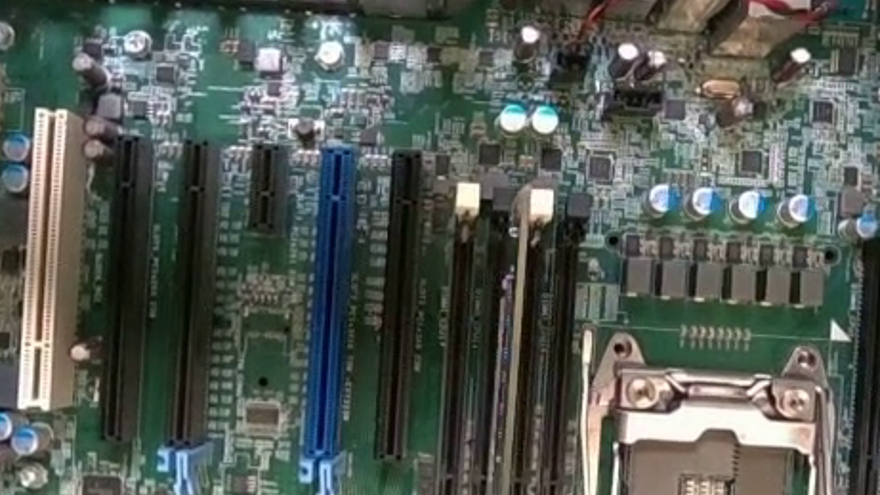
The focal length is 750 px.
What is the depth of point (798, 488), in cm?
22.5
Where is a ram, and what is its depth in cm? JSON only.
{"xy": [514, 388], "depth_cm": 22.0}
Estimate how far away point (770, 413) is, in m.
0.22
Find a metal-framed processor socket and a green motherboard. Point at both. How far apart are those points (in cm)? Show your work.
Metal-framed processor socket: at (709, 488), depth ≈ 22.5 cm
Green motherboard: at (302, 104), depth ≈ 22.6 cm
Gap in the image plane ≈ 16.8 cm
Depth gap = 22.6 - 22.5 = 0.1 cm
Total distance = sqrt(gap in the image plane^2 + depth gap^2) = sqrt(16.8^2 + 0.1^2) = 16.8 cm
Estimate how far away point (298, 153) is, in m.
0.23
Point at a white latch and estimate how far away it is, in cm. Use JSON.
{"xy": [541, 205], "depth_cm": 20.7}
